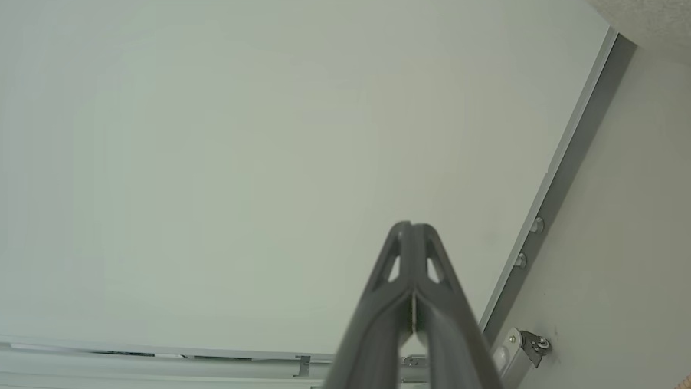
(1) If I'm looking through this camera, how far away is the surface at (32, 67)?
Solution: About 578 mm.
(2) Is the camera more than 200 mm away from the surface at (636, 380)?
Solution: Yep.
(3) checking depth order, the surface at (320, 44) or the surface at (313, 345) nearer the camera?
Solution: The surface at (320, 44).
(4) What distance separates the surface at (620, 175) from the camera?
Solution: About 574 mm.
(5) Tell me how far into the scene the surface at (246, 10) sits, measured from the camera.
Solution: About 550 mm.
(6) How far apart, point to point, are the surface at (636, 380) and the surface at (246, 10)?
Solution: About 781 mm.
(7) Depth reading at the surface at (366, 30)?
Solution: About 560 mm.
